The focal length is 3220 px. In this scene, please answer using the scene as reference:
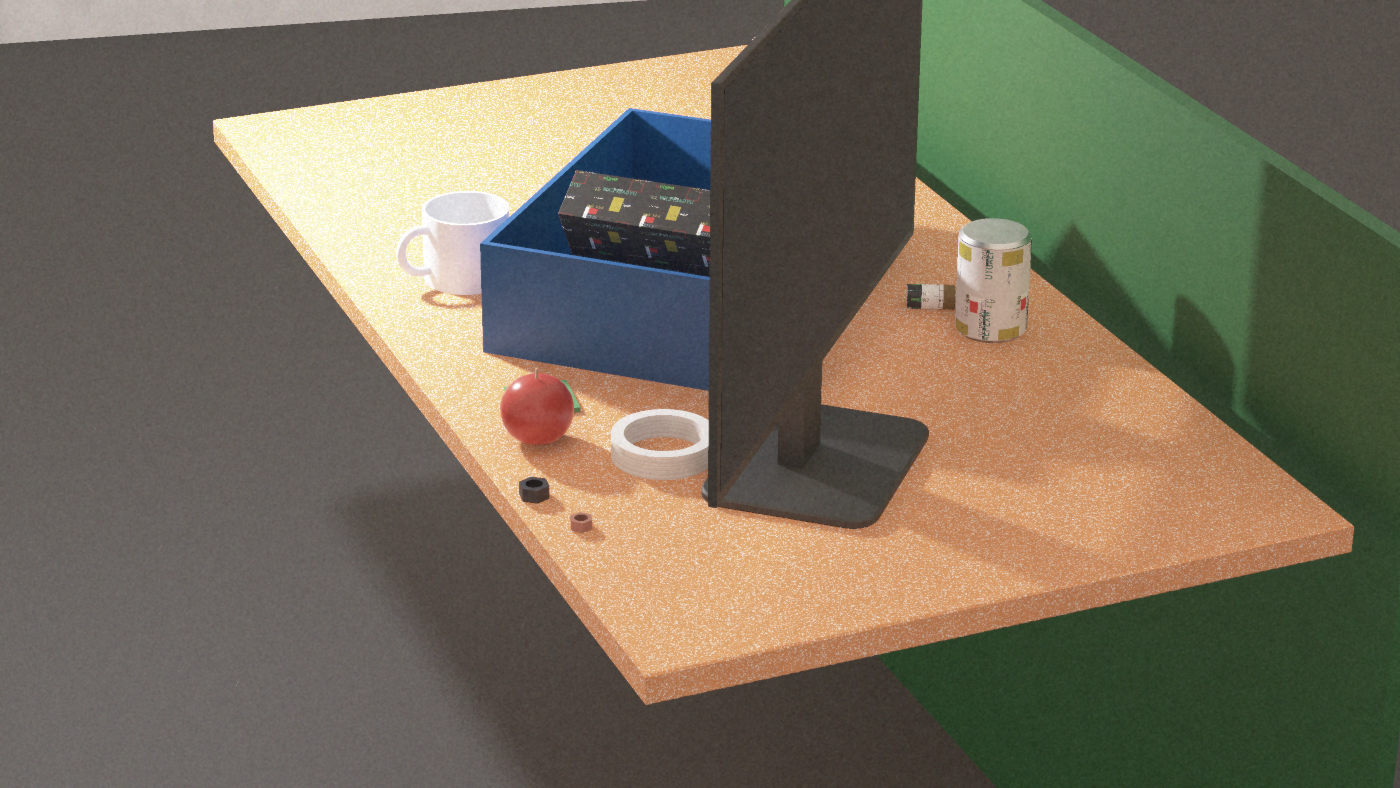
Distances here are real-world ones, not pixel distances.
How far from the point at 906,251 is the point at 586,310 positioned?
1.494 ft

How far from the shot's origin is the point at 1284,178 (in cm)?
304.4

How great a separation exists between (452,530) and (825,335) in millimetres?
1563

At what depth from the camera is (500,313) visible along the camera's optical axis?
3227 millimetres

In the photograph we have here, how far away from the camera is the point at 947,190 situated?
12.232 ft

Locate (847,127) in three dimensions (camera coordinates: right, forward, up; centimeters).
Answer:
(13.5, 293.8, 24.3)

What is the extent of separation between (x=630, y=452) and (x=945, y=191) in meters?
0.856

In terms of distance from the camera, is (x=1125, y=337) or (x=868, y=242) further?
(x=1125, y=337)

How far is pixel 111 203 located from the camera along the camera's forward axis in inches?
215.80

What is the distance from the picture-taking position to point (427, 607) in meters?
4.259

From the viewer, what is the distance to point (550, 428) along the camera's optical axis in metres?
3.040

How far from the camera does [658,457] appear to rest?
2998mm

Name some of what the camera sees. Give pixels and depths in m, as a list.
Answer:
- nut (581, 522): 2.912 m

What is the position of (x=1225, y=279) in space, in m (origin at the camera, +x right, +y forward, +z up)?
(0.519, 3.177, 0.113)

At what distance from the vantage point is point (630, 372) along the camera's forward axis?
3.202 metres

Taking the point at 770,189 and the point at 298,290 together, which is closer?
the point at 770,189

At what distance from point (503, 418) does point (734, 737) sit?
103.3cm

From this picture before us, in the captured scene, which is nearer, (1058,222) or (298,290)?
(1058,222)
